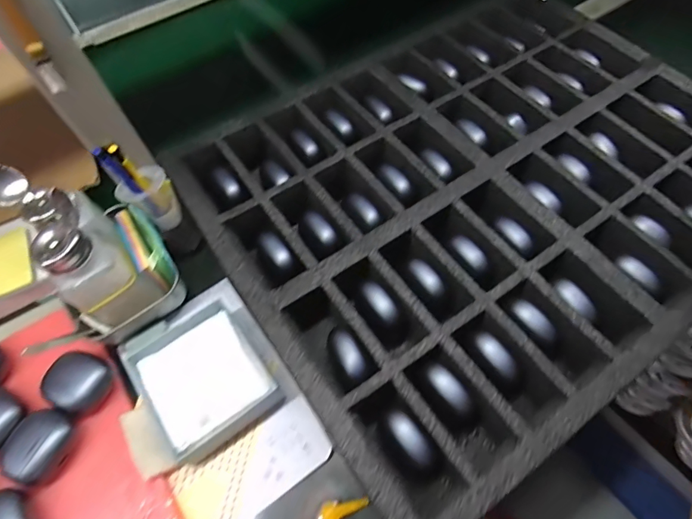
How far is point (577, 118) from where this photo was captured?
449 millimetres

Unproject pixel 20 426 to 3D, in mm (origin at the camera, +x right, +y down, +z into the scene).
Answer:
(-277, 143, 381)

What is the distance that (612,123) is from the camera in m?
0.45

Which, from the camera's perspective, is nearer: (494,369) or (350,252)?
(494,369)

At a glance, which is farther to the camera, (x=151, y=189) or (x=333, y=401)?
(x=151, y=189)

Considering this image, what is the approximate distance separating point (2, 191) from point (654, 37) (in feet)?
3.22

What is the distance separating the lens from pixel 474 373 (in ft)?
1.08

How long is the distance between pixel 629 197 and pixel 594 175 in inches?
1.99

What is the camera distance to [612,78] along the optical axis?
0.48 metres

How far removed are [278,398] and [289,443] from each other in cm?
4.2

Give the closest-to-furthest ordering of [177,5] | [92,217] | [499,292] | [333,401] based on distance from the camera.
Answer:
1. [333,401]
2. [499,292]
3. [92,217]
4. [177,5]

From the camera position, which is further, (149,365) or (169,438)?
(149,365)

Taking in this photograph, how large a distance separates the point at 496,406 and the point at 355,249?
0.18 m

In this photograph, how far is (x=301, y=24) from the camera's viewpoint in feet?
2.78

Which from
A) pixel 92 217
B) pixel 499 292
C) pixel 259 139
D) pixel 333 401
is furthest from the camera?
pixel 259 139

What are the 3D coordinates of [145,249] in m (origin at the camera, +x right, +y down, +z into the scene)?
(-0.185, -0.009, 0.408)

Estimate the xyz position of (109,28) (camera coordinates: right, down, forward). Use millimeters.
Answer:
(-379, -372, 713)

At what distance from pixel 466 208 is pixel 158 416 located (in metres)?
0.34

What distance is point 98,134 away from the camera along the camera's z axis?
357 millimetres

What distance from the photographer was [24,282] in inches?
17.59

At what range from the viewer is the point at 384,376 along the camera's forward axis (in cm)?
33.3

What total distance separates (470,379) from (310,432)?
0.16 metres

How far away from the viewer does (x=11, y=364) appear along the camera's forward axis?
1.397 feet
